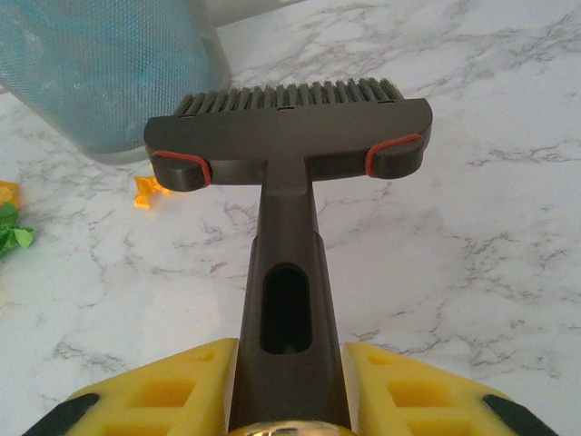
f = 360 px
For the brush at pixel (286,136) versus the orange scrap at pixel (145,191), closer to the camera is the brush.
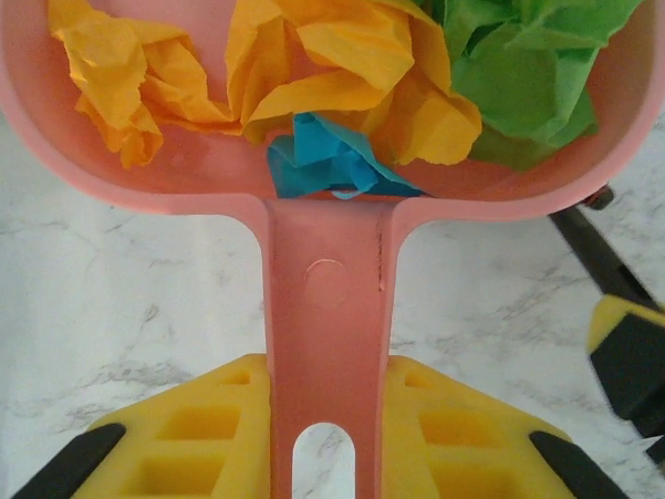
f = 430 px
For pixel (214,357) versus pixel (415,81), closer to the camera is pixel (415,81).
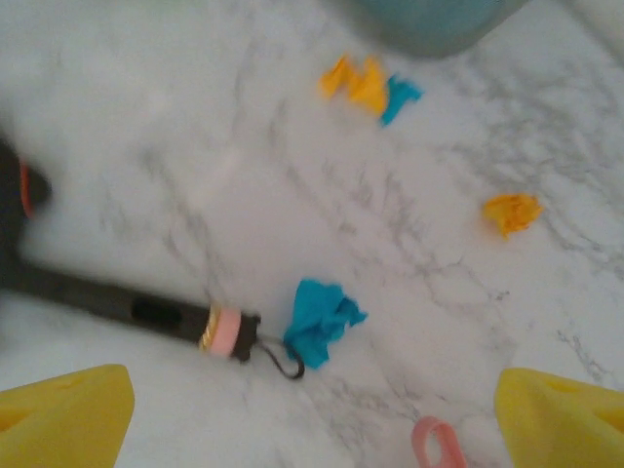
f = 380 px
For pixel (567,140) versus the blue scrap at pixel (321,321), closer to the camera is the blue scrap at pixel (321,321).
